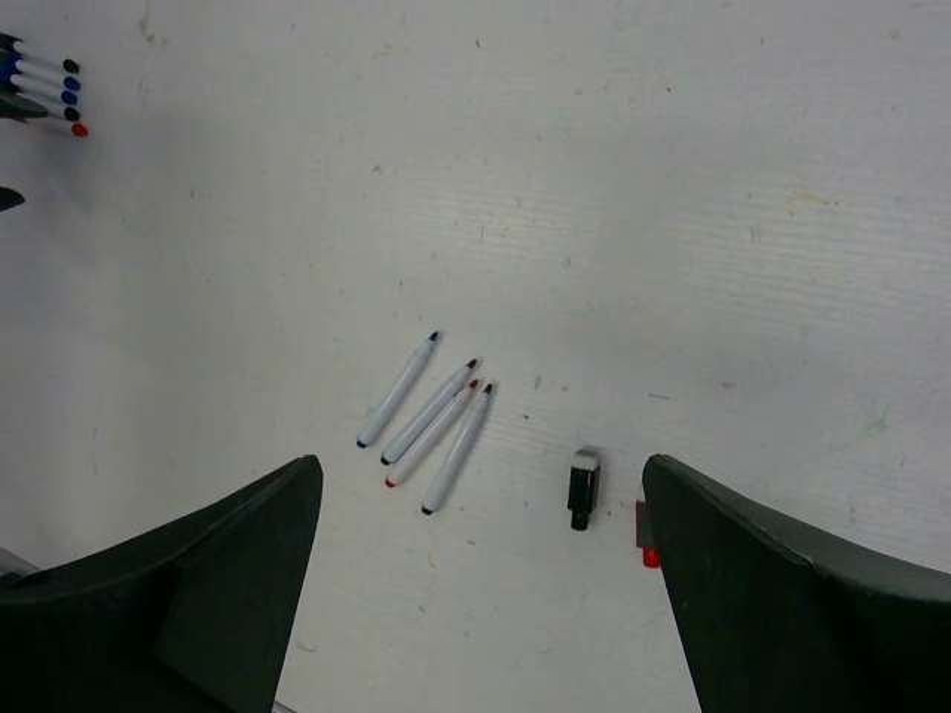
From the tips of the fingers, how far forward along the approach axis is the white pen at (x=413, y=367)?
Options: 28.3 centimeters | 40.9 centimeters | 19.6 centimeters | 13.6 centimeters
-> 13.6 centimeters
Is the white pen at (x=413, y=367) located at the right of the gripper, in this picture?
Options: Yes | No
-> No
